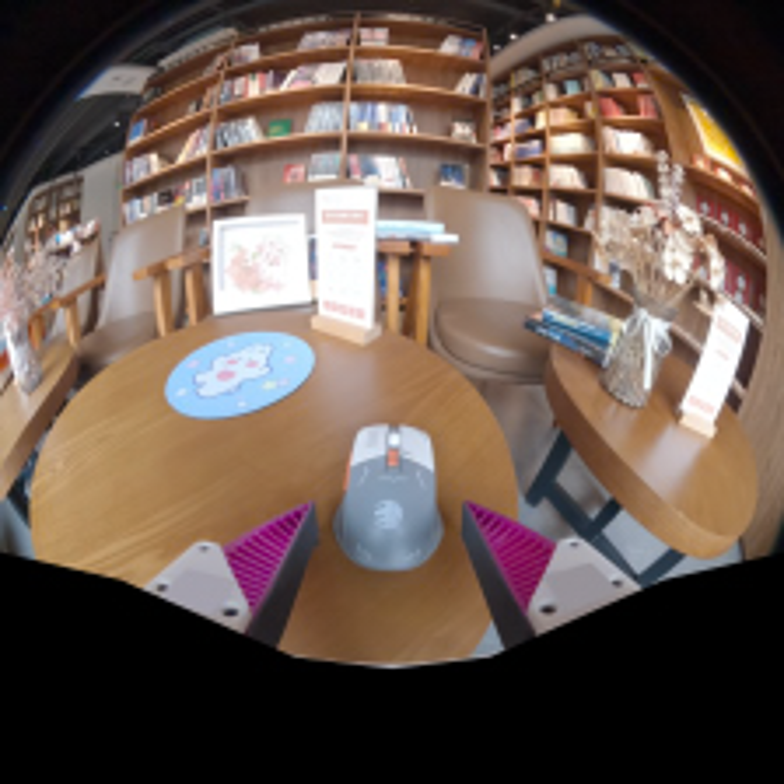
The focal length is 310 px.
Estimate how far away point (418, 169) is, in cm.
165.3
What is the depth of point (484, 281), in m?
0.998
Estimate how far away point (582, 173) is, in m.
1.696
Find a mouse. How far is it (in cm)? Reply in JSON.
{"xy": [386, 519], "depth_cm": 16.6}
